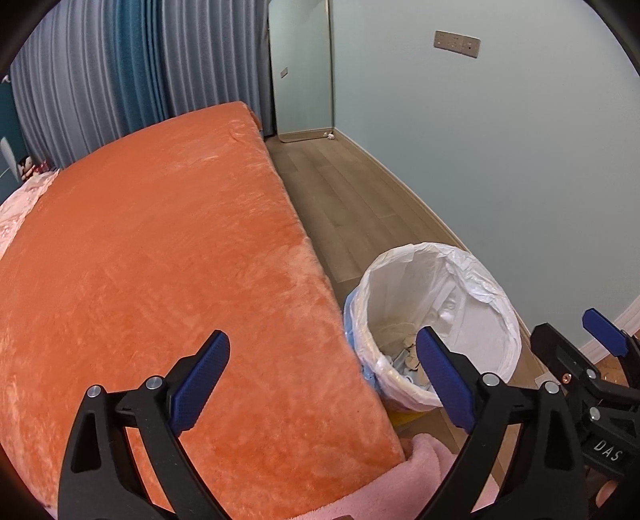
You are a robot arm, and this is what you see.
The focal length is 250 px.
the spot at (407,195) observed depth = 1301 millimetres.
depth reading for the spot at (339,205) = 1284 millimetres.
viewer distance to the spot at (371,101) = 1319 millimetres.
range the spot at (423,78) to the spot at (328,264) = 1012 millimetres.
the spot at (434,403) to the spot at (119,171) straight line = 1107 millimetres.
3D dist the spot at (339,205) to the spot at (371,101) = 757 millimetres.
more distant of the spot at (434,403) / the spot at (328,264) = The spot at (328,264).
